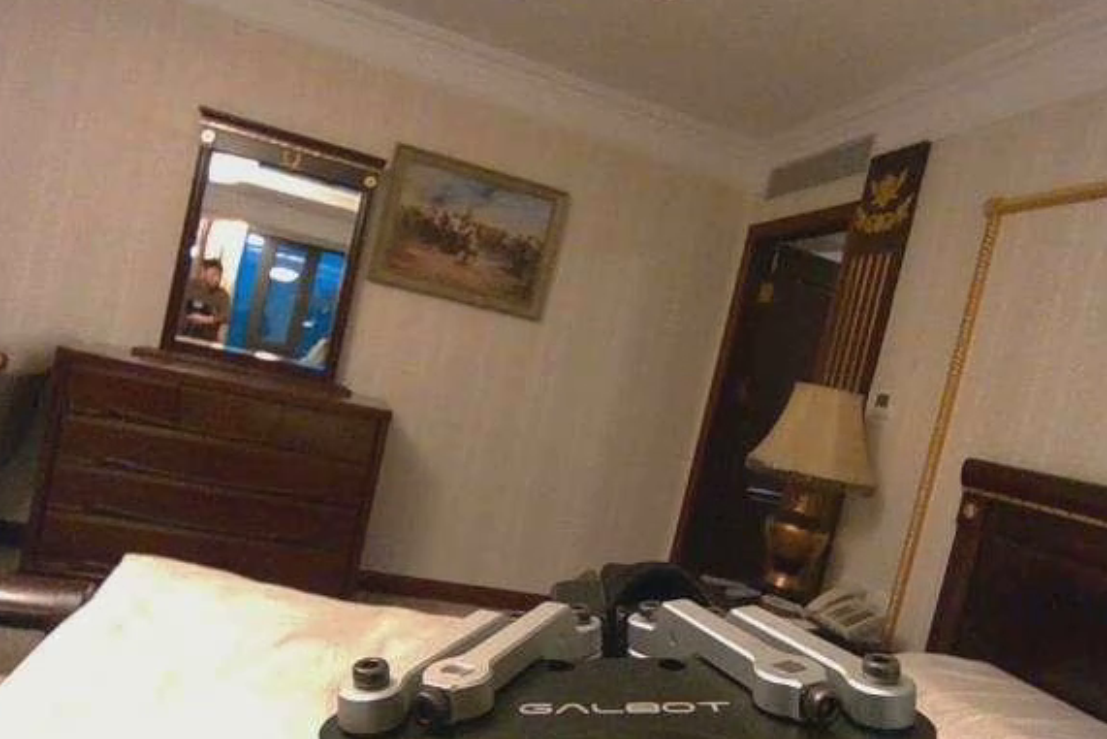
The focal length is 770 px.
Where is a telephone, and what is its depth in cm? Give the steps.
Pixel: (842, 610)
Opposite edges: (816, 598), (883, 627)
Apparent size = √((883 - 816)² + (627 - 598)²) = 73 px
Real size ≈ 20.2 cm
Depth = focal length · real size / apparent size = 770 · 20.2 / 73 = 213.1 cm
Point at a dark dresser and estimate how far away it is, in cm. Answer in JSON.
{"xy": [231, 470], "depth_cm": 273.4}
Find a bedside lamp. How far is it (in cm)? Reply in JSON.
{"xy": [813, 447], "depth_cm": 241.2}
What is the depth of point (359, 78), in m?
3.119
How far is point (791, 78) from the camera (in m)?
2.920
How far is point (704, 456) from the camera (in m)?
3.626
